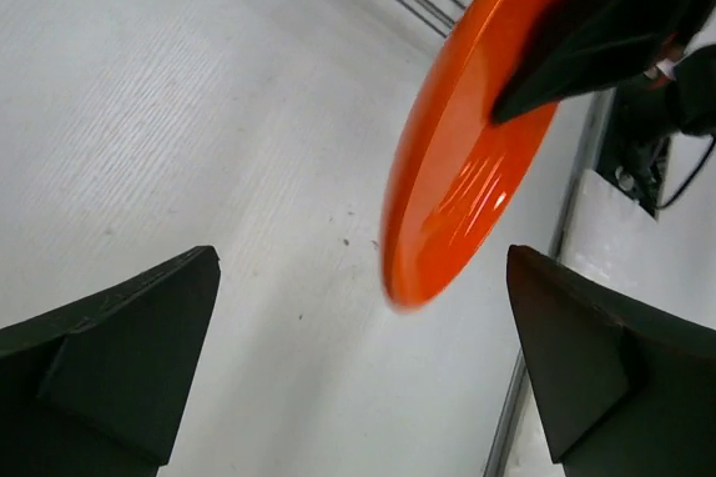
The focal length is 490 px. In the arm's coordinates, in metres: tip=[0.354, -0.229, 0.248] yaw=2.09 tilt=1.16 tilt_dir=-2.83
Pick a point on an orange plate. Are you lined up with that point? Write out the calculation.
Orange plate: pixel (458, 170)
Spot straight below the gripper: (230, 290)
Error right in the image ≈ 0.060 m
Error up in the image ≈ 0.043 m
Image right, in the arm's axes = (cos(yaw), sin(yaw)) = (cos(2.09), sin(2.09)) = (-0.496, 0.868)
Image up, in the arm's axes = (-sin(yaw), cos(yaw)) = (-0.868, -0.496)
Move = error right × image right + error up × image up = 0.060 × (-0.496, 0.868) + 0.043 × (-0.868, -0.496) = (-0.067, 0.031) m
Target = tip + move = (0.354, -0.229) + (-0.067, 0.031) = (0.287, -0.198) m
Length of the move = √((-0.067)² + 0.031²) = 0.074 m
Lined up (within 0.02 m)? 0.074 ≥ 0.02, so no
